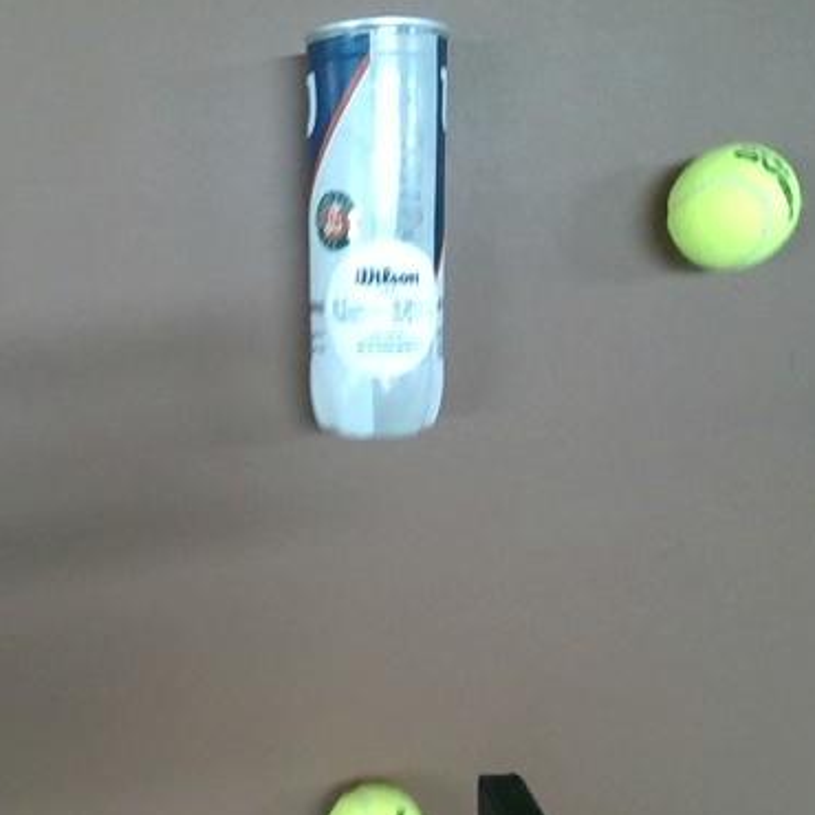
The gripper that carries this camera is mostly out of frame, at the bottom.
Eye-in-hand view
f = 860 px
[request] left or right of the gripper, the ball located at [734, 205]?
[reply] right
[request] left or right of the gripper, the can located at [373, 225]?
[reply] right
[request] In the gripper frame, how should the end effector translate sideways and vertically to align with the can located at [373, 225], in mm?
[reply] right: 59 millimeters, then up: 158 millimeters
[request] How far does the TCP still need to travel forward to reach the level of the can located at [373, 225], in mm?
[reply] 296 millimeters
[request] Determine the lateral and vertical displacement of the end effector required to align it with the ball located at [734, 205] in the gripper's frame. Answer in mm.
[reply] right: 254 millimeters, then up: 171 millimeters
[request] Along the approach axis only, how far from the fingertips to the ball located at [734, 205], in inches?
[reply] 12.1 inches
